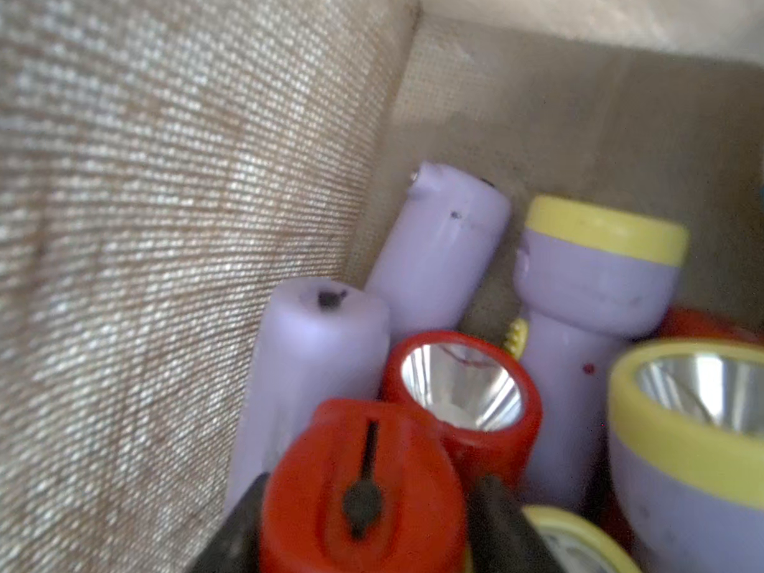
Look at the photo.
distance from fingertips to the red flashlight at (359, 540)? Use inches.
1.0 inches.

